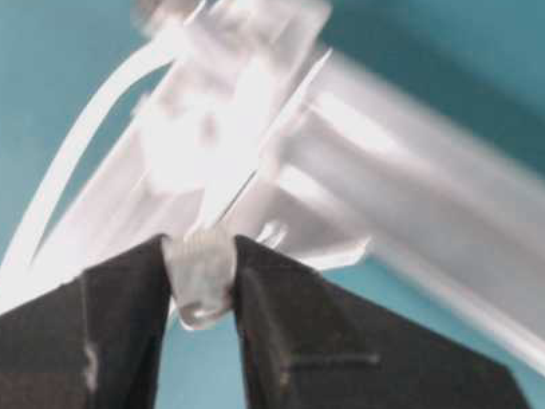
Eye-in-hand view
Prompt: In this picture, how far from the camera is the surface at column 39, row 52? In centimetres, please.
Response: approx. 22.7 centimetres

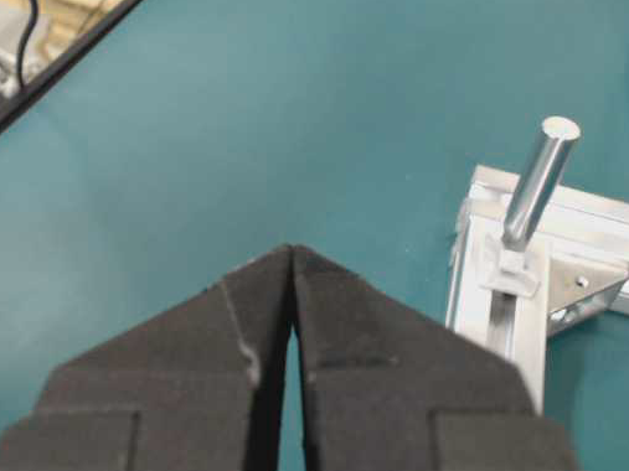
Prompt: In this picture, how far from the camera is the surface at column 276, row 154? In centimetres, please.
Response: approx. 33.4 centimetres

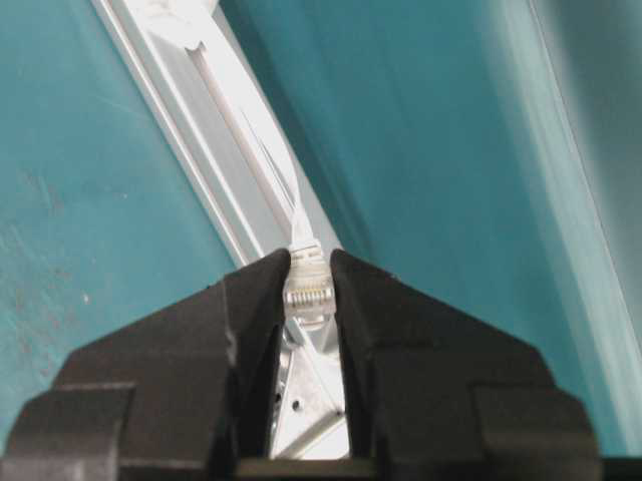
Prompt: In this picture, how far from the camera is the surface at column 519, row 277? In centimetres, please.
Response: approx. 30.0 centimetres

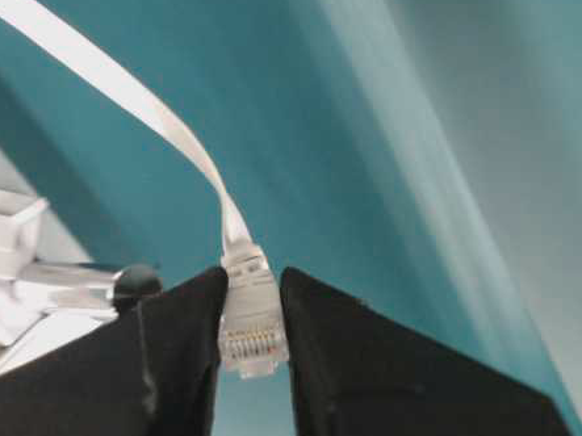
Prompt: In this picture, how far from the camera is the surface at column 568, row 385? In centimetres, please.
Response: approx. 34.8 centimetres

